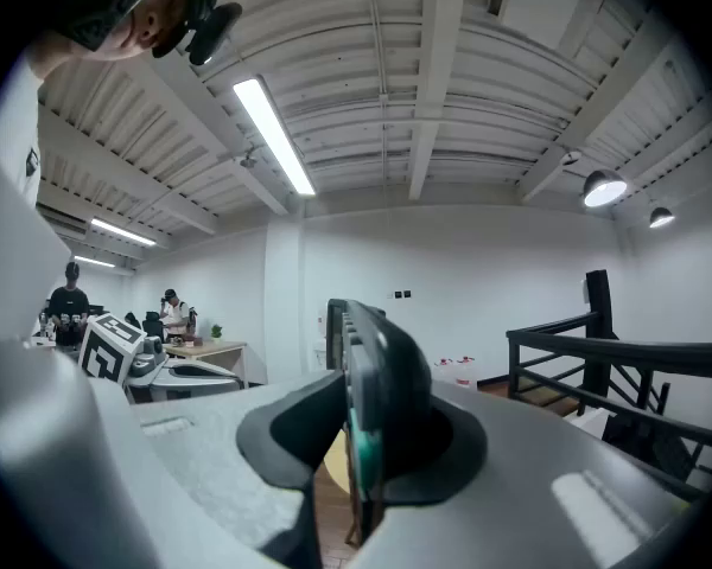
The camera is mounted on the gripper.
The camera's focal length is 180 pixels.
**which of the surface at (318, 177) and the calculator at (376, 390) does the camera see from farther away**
the surface at (318, 177)

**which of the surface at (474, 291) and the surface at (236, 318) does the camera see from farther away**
the surface at (236, 318)

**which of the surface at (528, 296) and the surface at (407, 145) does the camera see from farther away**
the surface at (528, 296)

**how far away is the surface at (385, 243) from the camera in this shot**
approx. 7.7 ft

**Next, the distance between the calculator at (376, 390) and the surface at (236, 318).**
approx. 10.3 ft

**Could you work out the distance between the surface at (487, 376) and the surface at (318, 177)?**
approx. 11.6 ft

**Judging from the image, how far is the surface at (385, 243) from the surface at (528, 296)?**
approx. 7.3 ft

